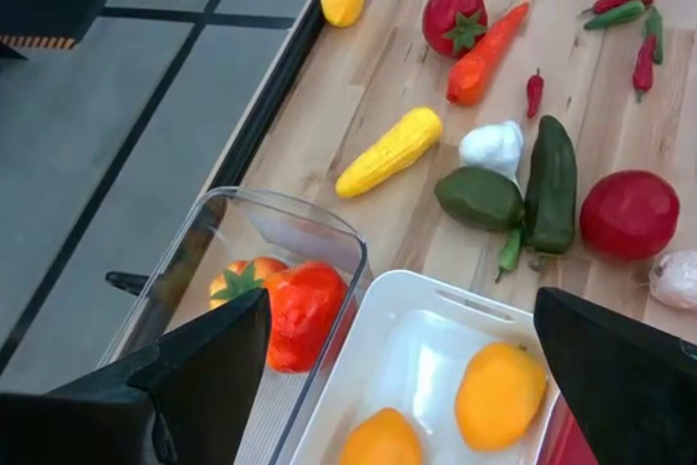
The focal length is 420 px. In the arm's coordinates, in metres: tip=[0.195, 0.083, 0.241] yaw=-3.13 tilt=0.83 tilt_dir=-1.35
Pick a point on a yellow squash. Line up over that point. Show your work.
Yellow squash: at (413, 136)
Going straight down, the gripper lands at: (450, 398)
Error right in the picture ~ -0.011 m
Error up in the picture ~ 0.228 m
Picture right, in the arm's axes = (cos(yaw), sin(yaw)) = (cos(-3.13), sin(-3.13)) = (-1.000, -0.012)
Picture up, in the arm's axes = (-sin(yaw), cos(yaw)) = (0.012, -1.000)
Move = error right * picture right + error up * picture up = -0.011 * (-1.000, -0.012) + 0.228 * (0.012, -1.000) = (0.014, -0.228) m
Target = tip + move = (0.195, 0.083) + (0.014, -0.228) = (0.209, -0.145) m
Distance to move = sqrt(0.014**2 + (-0.228)**2) = 0.228 m
Already lined up (within 0.02 m)? 0.228 >= 0.02, so no
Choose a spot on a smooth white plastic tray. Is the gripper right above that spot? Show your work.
Smooth white plastic tray: at (425, 323)
Going straight down, the gripper lands at: (450, 398)
Error right in the picture ~ -0.015 m
Error up in the picture ~ 0.059 m
Picture right, in the arm's axes = (cos(yaw), sin(yaw)) = (cos(-3.13), sin(-3.13)) = (-1.000, -0.012)
Picture up, in the arm's axes = (-sin(yaw), cos(yaw)) = (0.012, -1.000)
Move = error right * picture right + error up * picture up = -0.015 * (-1.000, -0.012) + 0.059 * (0.012, -1.000) = (0.016, -0.059) m
Target = tip + move = (0.195, 0.083) + (0.016, -0.059) = (0.211, 0.024) m
Distance to move = sqrt(0.016**2 + (-0.059)**2) = 0.061 m
Lined up (within 0.02 m)? 0.061 >= 0.02, so no
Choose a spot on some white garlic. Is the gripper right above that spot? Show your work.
White garlic: at (688, 288)
Going straight down, the gripper lands at: (450, 398)
Error right in the picture ~ 0.171 m
Error up in the picture ~ 0.064 m
Picture right, in the arm's axes = (cos(yaw), sin(yaw)) = (cos(-3.13), sin(-3.13)) = (-1.000, -0.012)
Picture up, in the arm's axes = (-sin(yaw), cos(yaw)) = (0.012, -1.000)
Move = error right * picture right + error up * picture up = 0.171 * (-1.000, -0.012) + 0.064 * (0.012, -1.000) = (-0.170, -0.066) m
Target = tip + move = (0.195, 0.083) + (-0.170, -0.066) = (0.025, 0.017) m
Distance to move = sqrt((-0.170)**2 + (-0.066)**2) = 0.182 m
Lined up (within 0.02 m)? 0.182 >= 0.02, so no
